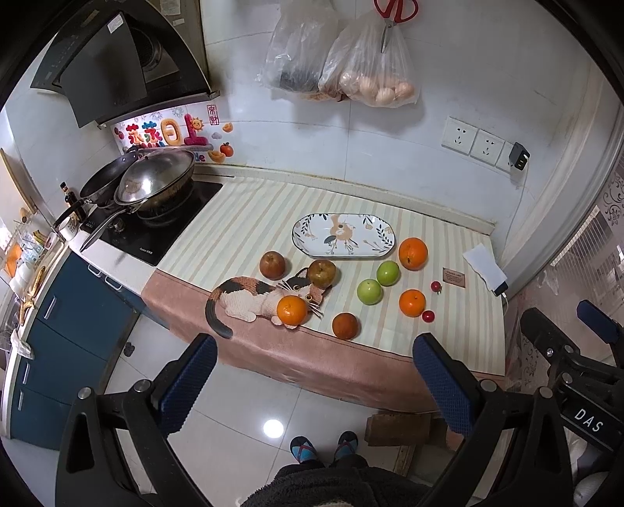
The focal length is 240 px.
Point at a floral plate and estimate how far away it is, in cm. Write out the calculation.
Location: (321, 234)
Endpoints: (292, 234), (394, 236)
Apparent size = √((394 - 292)² + (236 - 234)²) = 102 px
Actual size ≈ 28.1 cm
Distance = focal length · actual size / apparent size = 240 · 28.1 / 102 = 66.1 cm
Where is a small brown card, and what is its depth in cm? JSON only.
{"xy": [451, 277], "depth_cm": 58.1}
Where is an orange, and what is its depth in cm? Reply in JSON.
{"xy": [412, 302], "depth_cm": 49.4}
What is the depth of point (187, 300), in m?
0.540
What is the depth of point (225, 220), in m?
0.709
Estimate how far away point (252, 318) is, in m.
0.516
